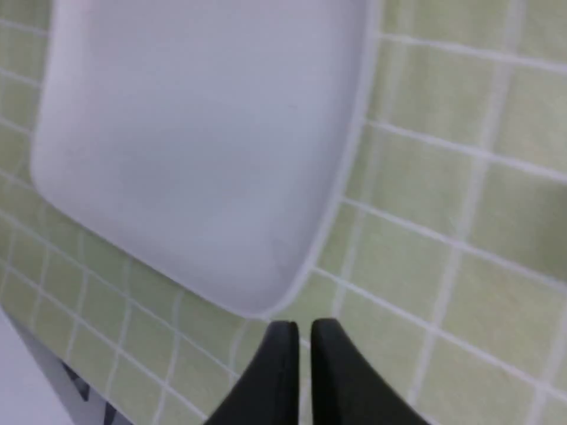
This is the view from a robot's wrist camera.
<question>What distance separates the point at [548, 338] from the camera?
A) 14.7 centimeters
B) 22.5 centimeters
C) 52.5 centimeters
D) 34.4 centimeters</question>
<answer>B</answer>
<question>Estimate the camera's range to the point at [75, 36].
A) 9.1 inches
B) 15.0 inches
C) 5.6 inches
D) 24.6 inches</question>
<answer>B</answer>
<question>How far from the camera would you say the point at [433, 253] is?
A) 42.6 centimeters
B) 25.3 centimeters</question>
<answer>B</answer>
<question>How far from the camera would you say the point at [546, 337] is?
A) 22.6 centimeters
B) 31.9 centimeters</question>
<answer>A</answer>
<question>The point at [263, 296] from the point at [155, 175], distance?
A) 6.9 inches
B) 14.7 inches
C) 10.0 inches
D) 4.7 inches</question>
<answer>D</answer>
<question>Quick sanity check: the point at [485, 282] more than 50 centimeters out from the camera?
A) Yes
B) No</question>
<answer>B</answer>
